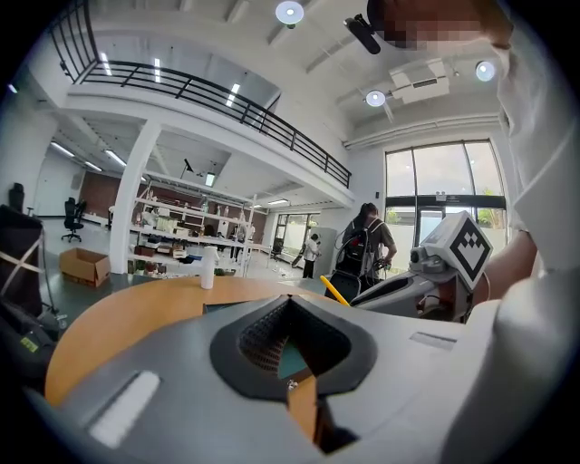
Q1. Is pixel x=305, y=175 farther from the camera than pixel x=374, y=165, or is it the other way around?
A1. Pixel x=374, y=165.

Q2. Distance to pixel x=333, y=207 exceeds distance to pixel x=248, y=132 by how much? Round it. Don't use digits.
A2. Two hundred eighty-nine centimetres.

Q3. Next: pixel x=220, y=159 or pixel x=334, y=235, which is closer to the camera?
A3. Pixel x=220, y=159.

Q4. Check whether the distance from the camera to pixel x=244, y=194 is below 280 centimetres. Reply YES or NO.
A4. NO.

